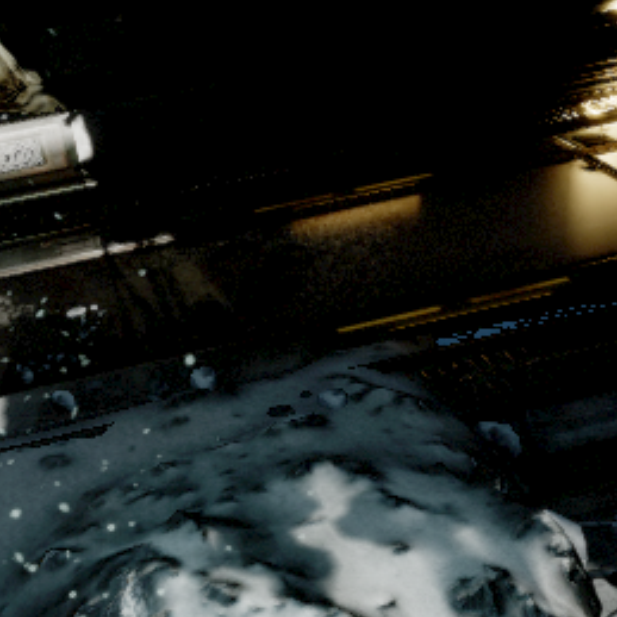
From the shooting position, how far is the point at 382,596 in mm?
2025

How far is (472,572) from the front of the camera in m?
2.07

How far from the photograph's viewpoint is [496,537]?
2193 mm

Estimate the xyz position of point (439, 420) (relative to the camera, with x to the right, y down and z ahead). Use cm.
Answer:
(55, 51, 337)

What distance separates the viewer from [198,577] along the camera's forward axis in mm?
1969

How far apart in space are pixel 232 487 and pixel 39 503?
0.94 metres

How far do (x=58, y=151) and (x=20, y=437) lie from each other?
11.9ft

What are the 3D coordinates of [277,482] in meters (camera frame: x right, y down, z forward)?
(-0.12, 0.65, 2.72)

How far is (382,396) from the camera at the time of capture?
3.50 metres

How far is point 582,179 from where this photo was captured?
5.80 metres

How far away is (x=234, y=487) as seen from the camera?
109 inches

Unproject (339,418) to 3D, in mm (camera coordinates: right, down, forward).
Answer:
(125, 504, 3366)

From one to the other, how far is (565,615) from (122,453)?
205 cm

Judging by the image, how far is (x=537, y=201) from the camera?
5.55m

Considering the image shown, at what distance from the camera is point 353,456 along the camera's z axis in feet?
9.71
